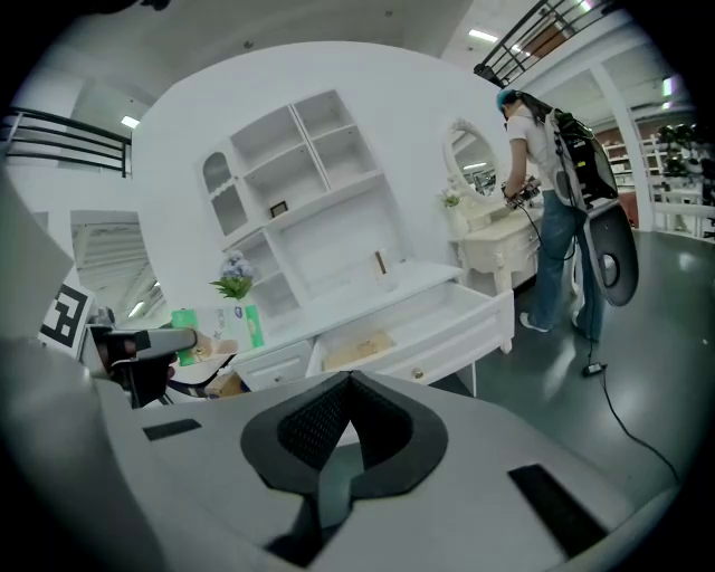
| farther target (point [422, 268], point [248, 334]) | point [422, 268] |
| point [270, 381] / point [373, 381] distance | 28.6 inches |
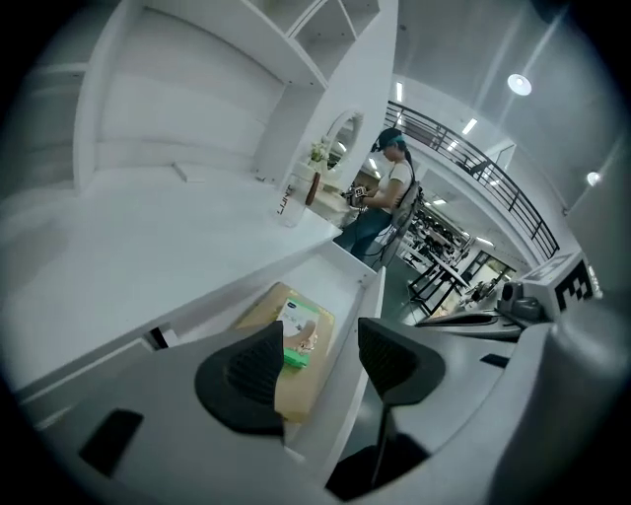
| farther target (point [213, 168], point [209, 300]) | point [213, 168] |
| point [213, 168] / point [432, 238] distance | 206.9 inches |
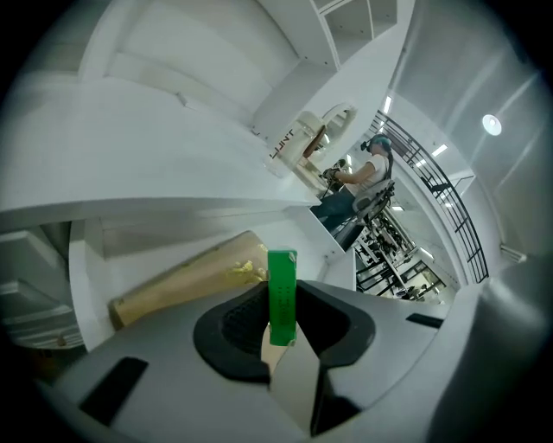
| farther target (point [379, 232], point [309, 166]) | point [379, 232] |
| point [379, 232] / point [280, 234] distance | 191.5 inches |
